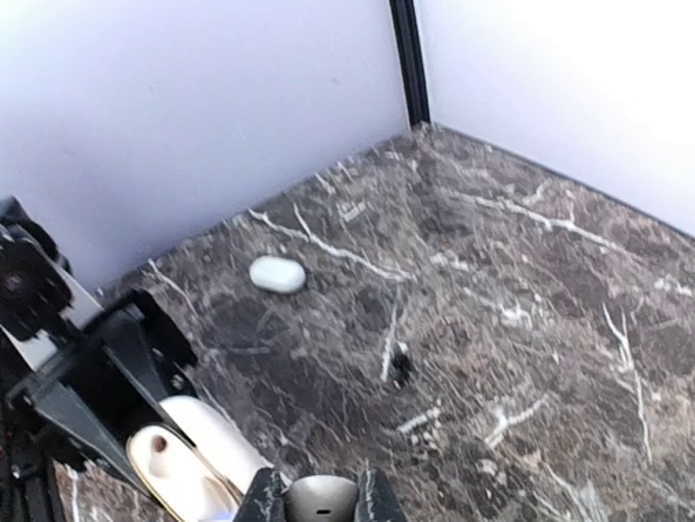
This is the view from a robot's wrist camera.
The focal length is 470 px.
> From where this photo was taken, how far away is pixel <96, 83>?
About 0.519 m
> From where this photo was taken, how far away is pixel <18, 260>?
About 0.157 m
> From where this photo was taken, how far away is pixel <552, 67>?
About 0.554 m
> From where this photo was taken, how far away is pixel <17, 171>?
About 0.503 m
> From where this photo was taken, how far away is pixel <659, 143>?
About 0.473 m
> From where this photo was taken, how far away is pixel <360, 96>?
About 0.770 m
